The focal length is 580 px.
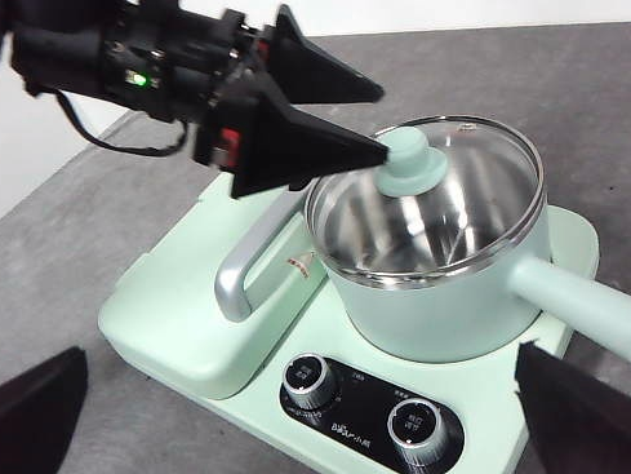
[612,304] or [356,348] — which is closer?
[612,304]

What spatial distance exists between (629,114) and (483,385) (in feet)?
1.183

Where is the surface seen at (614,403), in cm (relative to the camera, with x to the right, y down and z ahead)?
(4.7, 2.6, 9.5)

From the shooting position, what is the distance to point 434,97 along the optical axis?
2.363 feet

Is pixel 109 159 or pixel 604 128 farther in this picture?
pixel 109 159

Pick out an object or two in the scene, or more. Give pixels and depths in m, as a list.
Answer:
- steamer (445,305): 0.350 m

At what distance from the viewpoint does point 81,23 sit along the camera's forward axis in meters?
0.291

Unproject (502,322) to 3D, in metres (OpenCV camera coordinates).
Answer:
(0.117, 0.053, 0.371)

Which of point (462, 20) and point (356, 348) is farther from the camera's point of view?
point (462, 20)

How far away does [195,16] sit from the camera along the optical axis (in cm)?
31.7

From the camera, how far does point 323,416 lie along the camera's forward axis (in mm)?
395

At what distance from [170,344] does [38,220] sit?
0.503m

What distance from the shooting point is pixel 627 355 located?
30.3cm

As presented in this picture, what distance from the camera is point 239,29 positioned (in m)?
0.329

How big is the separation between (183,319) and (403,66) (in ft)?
1.655

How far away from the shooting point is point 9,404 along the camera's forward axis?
0.095 meters

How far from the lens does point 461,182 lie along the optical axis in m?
0.388

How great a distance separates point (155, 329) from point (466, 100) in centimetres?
45.1
